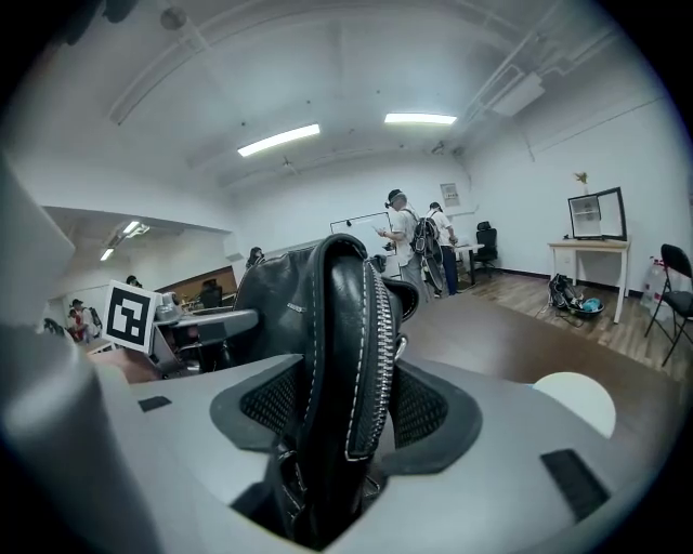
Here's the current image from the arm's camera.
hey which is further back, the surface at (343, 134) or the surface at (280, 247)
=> The surface at (280, 247).
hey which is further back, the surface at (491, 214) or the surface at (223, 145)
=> The surface at (491, 214).
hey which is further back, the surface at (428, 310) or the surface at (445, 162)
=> The surface at (445, 162).
